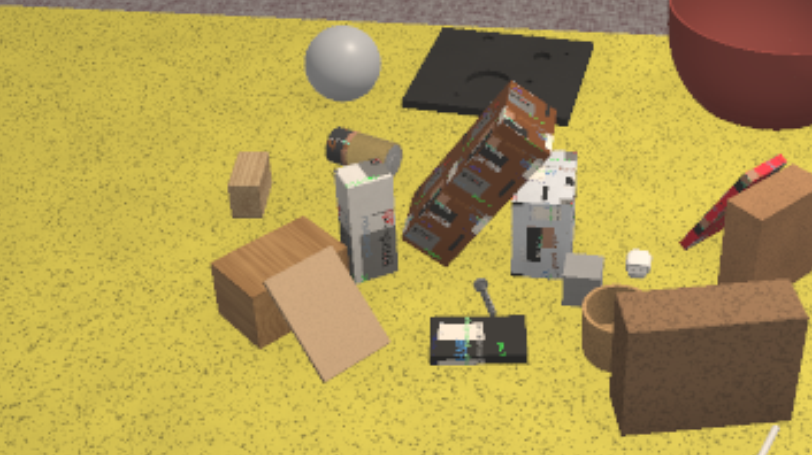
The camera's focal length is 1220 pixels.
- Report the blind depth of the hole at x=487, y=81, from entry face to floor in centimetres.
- 0.6 cm.
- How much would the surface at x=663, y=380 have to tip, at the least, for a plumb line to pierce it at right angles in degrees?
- 90 degrees.
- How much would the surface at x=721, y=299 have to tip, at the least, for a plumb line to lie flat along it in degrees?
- 90 degrees.
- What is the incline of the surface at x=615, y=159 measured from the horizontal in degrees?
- 0 degrees.
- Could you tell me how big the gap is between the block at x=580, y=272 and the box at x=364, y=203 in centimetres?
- 13.2 cm.
